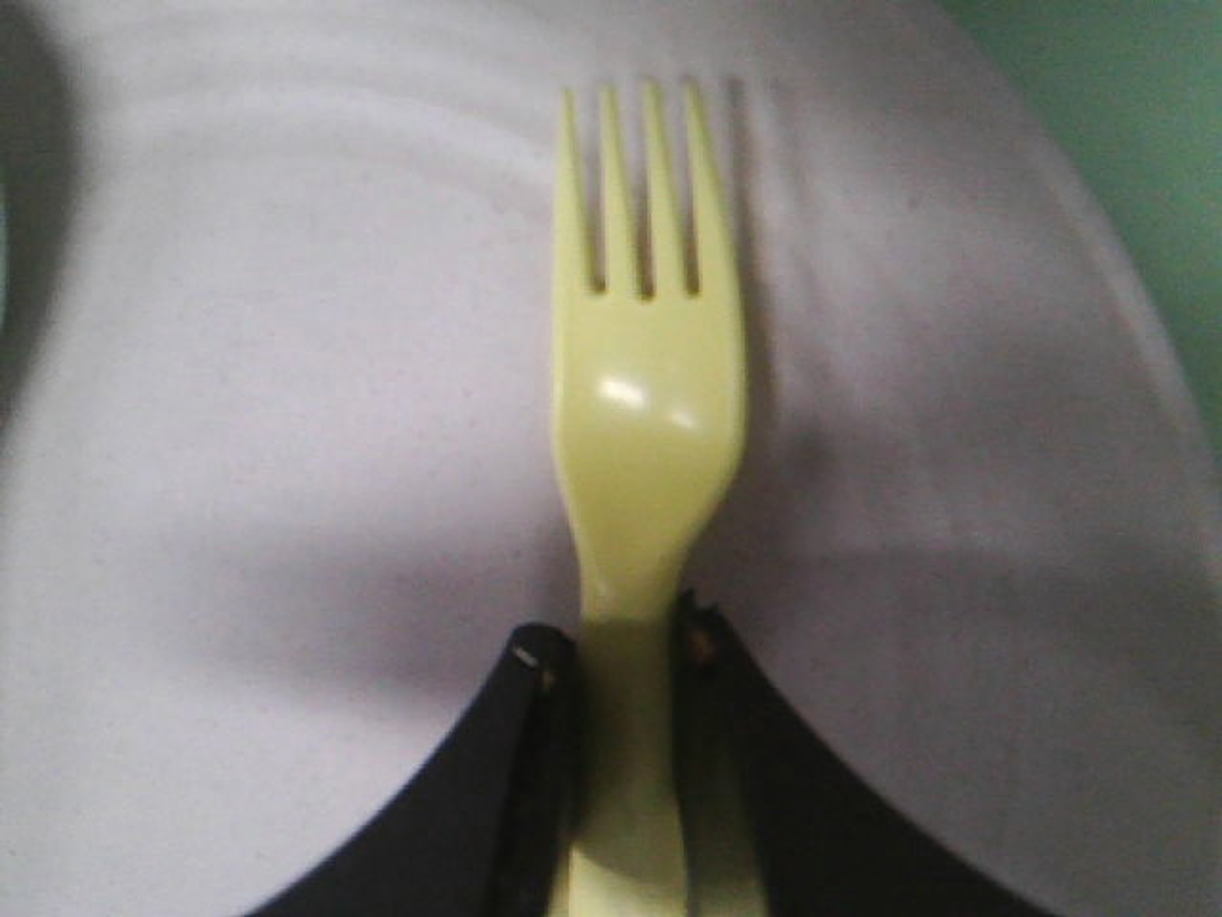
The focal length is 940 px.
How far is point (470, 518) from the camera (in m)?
0.131
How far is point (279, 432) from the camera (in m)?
0.131
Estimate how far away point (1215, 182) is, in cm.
11.6
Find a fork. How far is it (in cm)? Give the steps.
Location: (646, 339)
Edges: (566, 499), (720, 499)
Size in the image = 720 − 566 = 154 px
Physical size ≈ 1.8 cm
Depth = focal length × physical size / size in the image = 940 × 1.8 / 154 = 11.0 cm
